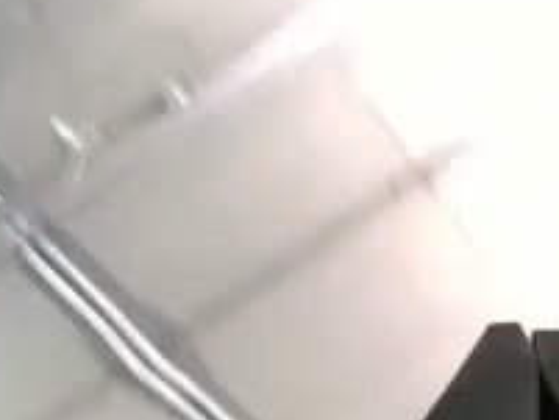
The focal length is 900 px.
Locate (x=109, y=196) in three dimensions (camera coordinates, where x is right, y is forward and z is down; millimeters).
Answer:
(-194, 1123, -16)

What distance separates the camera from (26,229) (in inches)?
44.19

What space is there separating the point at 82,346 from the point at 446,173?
489 mm

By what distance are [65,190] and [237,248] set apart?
20.9cm

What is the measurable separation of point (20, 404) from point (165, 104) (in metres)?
0.402

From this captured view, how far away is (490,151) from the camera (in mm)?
1064

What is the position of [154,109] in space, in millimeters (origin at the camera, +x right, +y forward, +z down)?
(-141, 1108, -117)

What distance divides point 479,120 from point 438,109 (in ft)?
0.174

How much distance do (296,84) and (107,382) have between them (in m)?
0.431

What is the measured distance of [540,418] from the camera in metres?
0.079

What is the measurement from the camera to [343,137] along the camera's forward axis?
1108 millimetres

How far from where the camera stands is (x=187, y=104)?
1.104 metres

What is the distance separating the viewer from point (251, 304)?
1150 mm

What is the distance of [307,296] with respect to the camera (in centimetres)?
114.8

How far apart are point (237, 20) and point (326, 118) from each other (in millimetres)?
153

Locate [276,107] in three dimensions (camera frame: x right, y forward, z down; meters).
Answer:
(0.001, 1.103, -0.123)

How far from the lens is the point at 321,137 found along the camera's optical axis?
3.639 ft

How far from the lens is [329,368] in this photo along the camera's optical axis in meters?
1.165
